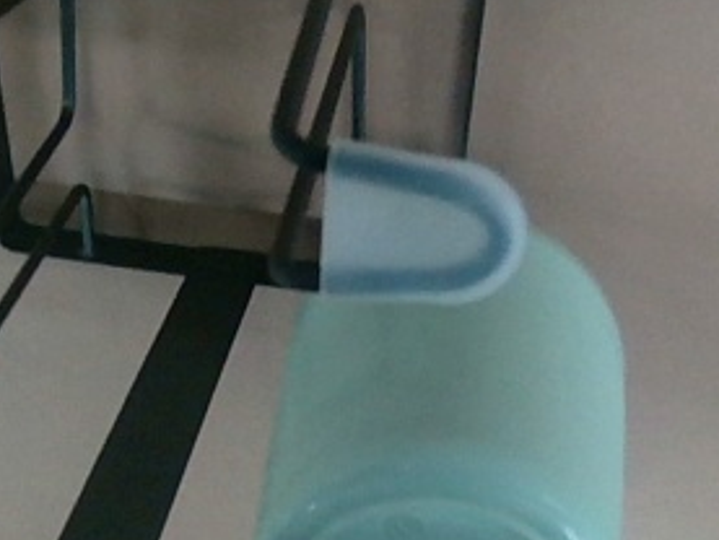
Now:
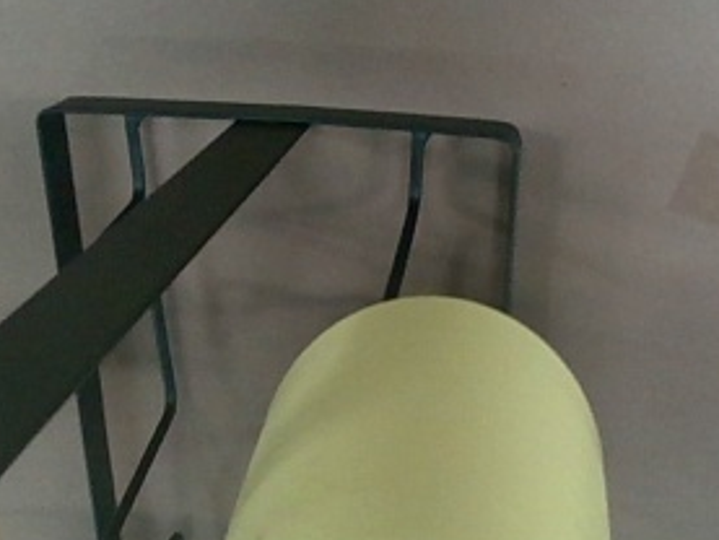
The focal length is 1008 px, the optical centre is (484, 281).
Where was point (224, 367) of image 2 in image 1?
out of view
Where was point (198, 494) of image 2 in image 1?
out of view
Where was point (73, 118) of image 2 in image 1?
out of view
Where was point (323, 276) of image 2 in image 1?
out of view
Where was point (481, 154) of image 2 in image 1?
out of view
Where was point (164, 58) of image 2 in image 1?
out of view
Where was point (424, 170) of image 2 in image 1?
out of view
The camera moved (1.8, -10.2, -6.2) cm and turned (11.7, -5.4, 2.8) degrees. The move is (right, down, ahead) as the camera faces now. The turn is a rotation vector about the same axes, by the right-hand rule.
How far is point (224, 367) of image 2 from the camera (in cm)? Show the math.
In image 1: out of view, so can't triangulate
Depth by eye ≈ 30.9 cm
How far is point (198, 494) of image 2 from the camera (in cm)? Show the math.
In image 1: out of view, so can't triangulate
Depth by eye ≈ 33.1 cm
